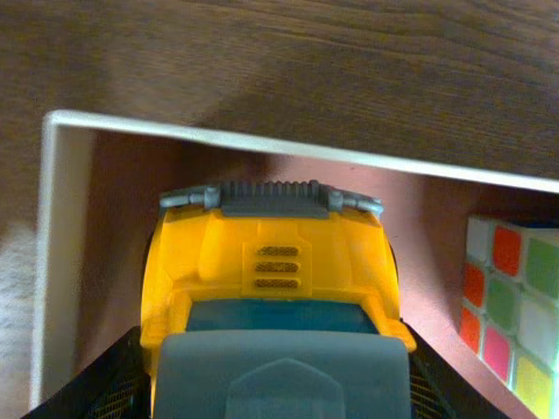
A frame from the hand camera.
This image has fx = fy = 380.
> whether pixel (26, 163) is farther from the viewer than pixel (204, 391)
yes
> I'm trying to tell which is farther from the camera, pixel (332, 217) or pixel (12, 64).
pixel (12, 64)
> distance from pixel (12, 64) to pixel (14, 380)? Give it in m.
0.15 meters
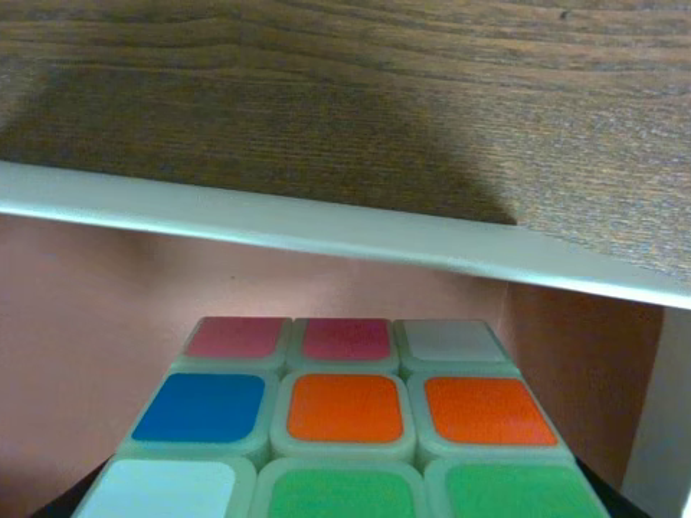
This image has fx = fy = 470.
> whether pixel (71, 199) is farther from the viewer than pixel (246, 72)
no
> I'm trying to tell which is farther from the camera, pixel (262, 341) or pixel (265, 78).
pixel (265, 78)
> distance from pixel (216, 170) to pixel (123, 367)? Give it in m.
0.08 meters
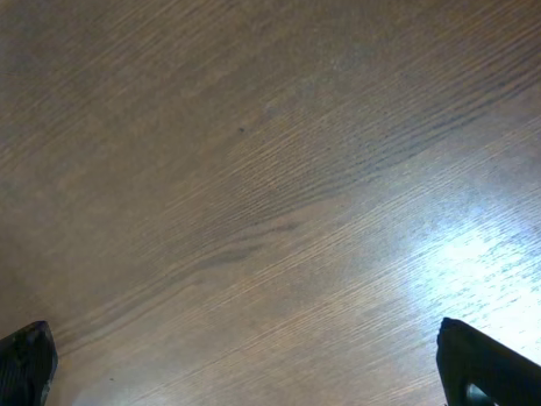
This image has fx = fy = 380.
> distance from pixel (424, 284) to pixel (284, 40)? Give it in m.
0.23 meters
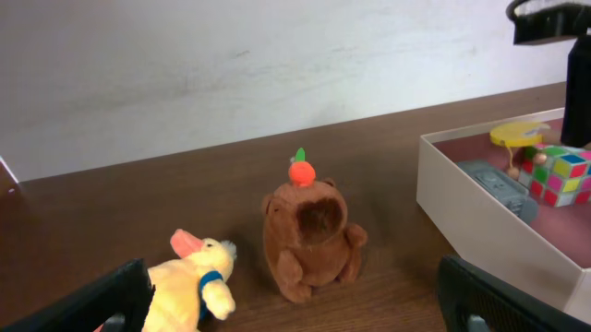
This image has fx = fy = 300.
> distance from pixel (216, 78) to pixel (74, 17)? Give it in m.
0.25 meters
